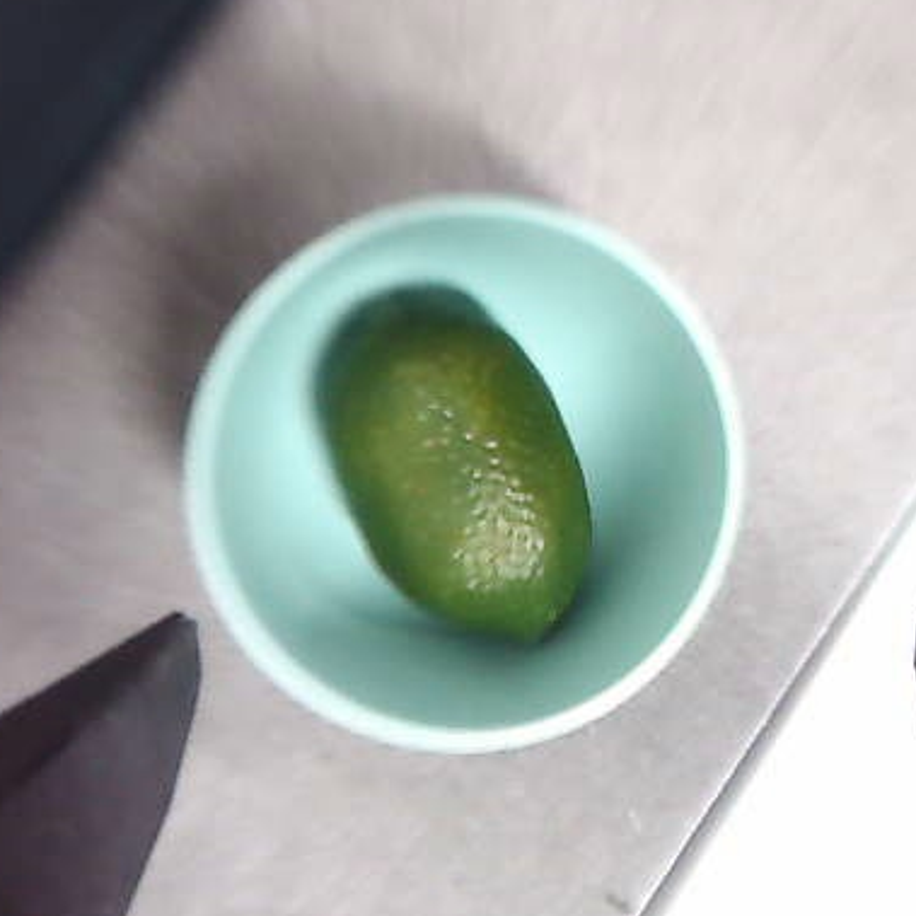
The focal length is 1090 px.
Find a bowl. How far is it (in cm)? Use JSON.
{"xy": [629, 358], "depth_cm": 26.7}
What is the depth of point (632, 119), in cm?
29.3
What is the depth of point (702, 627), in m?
0.30
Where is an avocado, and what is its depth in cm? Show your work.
Location: (458, 479)
Endpoints: (381, 299), (536, 640)
Size in pixels = √((536 - 381)² + (640 - 299)²) = 375 px
Actual size ≈ 8.8 cm
Depth = focal length × actual size / size in pixels = 1090 × 8.8 / 375 = 25.6 cm
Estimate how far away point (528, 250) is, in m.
0.25
